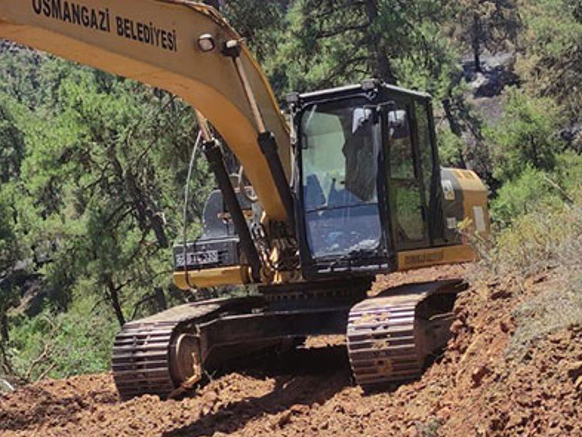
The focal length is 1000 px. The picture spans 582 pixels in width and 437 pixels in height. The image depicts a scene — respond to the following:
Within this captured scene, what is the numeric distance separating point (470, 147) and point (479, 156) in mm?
3682

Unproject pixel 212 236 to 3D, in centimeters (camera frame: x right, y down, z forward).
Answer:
(-72, 16, 913)

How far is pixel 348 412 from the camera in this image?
6910 mm

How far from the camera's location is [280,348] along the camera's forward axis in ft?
31.8

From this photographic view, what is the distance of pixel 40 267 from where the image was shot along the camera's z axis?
28.3m

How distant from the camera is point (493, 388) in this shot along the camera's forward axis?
5.61m

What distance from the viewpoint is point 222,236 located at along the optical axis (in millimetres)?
9057

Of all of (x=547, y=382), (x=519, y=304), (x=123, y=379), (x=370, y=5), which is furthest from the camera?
(x=370, y=5)

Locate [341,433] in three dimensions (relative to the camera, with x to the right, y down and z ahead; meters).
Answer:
(0.30, 1.34, 6.45)

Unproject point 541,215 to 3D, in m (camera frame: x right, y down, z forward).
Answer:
(2.22, -0.04, 9.22)

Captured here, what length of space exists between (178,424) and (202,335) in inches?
51.3

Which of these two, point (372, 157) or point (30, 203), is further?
point (30, 203)

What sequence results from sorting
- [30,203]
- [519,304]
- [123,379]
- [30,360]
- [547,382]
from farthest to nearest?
[30,203] → [30,360] → [123,379] → [519,304] → [547,382]

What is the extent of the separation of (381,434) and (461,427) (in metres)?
0.76

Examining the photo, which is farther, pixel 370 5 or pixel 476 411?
pixel 370 5

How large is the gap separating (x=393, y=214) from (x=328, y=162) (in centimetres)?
71

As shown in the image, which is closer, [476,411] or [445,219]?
[476,411]

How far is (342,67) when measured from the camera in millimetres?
21878

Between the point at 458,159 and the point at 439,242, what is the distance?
19.1 m

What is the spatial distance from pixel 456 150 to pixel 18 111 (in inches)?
675

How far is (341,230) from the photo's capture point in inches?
327

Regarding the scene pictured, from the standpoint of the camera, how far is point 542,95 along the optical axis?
29825mm

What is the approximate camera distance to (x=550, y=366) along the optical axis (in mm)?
5284
